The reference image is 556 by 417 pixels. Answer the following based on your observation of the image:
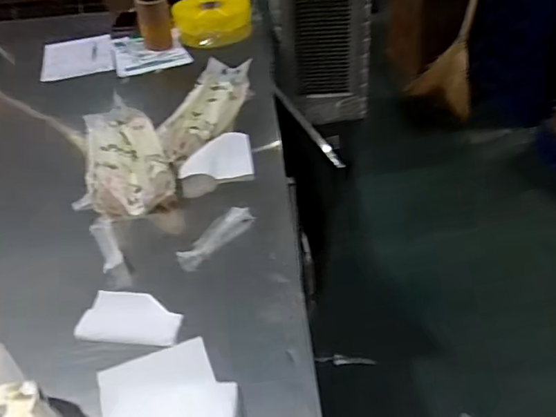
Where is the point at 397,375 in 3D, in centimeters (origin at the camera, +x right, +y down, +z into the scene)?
(39.8, 55.6, 166.3)

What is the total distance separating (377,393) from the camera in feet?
5.36

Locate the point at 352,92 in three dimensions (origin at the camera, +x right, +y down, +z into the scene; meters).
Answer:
(0.298, -0.464, 2.011)

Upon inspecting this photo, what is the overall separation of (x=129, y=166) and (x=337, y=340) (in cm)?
98.9

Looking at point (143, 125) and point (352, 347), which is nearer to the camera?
point (143, 125)

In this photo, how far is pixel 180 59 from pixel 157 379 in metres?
1.07

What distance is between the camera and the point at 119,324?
0.78 meters

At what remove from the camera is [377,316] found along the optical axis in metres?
1.80

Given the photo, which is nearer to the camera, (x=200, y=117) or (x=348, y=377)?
(x=200, y=117)

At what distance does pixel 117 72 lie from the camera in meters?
1.45

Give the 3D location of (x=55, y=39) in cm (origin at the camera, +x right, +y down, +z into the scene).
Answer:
(-70.6, -53.9, 159.3)

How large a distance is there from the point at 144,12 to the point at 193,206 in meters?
0.74

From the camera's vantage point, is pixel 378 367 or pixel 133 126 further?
pixel 378 367

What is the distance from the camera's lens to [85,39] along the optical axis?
64.14 inches

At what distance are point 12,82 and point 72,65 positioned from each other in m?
0.20

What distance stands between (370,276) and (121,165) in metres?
1.16

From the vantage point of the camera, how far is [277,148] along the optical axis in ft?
3.71

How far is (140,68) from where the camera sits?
145.6cm

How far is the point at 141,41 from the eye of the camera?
156.7 centimetres

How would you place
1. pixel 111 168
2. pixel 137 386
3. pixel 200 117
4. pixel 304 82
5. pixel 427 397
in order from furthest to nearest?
pixel 304 82, pixel 427 397, pixel 200 117, pixel 111 168, pixel 137 386

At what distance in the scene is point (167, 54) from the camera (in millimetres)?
1522

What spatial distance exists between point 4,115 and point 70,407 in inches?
41.80

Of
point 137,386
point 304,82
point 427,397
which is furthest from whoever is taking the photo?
point 304,82
